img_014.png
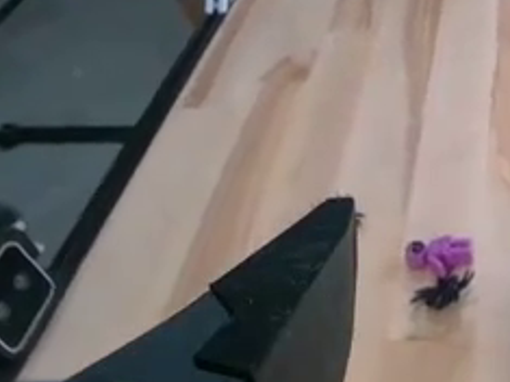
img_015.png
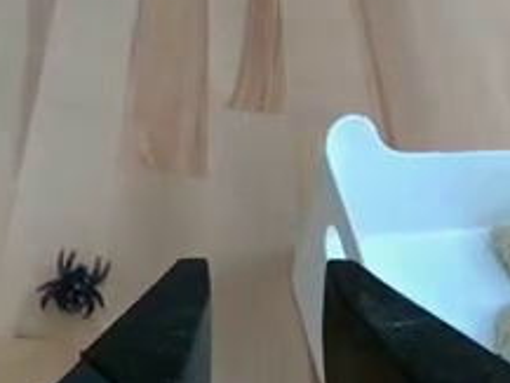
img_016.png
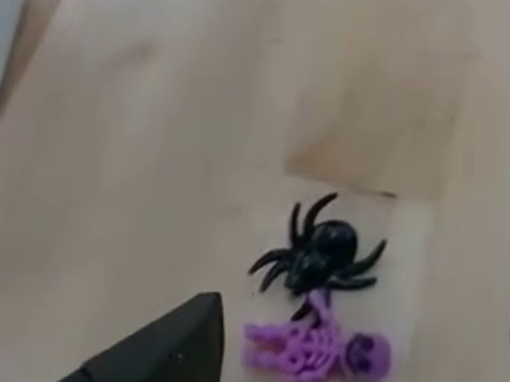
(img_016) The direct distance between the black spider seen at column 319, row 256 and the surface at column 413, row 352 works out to three centimetres.
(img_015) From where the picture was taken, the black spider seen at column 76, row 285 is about thirty-two centimetres away.
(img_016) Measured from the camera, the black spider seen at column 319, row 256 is fifteen centimetres away.
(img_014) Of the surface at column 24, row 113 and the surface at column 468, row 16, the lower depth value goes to the surface at column 468, row 16.
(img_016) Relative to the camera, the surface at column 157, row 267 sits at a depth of sixteen centimetres.
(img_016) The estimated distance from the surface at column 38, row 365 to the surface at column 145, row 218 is four centimetres.
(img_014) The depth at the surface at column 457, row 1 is fifty-three centimetres.
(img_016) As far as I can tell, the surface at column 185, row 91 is eighteen centimetres from the camera.
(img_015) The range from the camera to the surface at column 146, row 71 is forty centimetres.
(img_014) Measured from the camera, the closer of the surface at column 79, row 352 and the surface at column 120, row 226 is the surface at column 79, row 352.
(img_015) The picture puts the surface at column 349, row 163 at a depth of thirty-one centimetres.
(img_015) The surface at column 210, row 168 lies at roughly thirty-seven centimetres from the camera.
